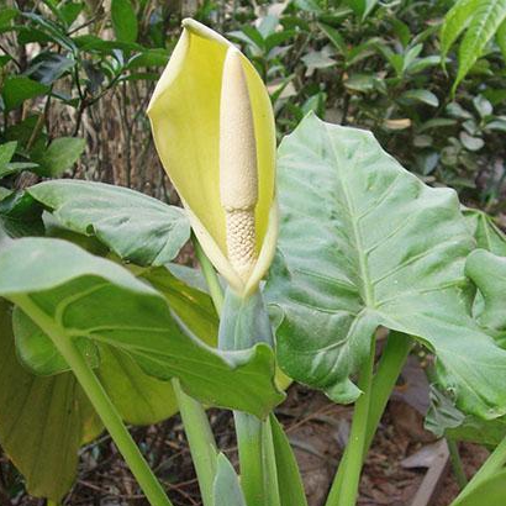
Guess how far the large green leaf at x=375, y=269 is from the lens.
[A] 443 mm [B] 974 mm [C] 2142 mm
B
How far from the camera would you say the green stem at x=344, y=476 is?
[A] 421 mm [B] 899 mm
B
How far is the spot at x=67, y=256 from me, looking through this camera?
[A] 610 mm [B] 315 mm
A
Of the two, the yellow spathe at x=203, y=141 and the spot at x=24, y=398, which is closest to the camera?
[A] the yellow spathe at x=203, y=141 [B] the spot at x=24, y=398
A
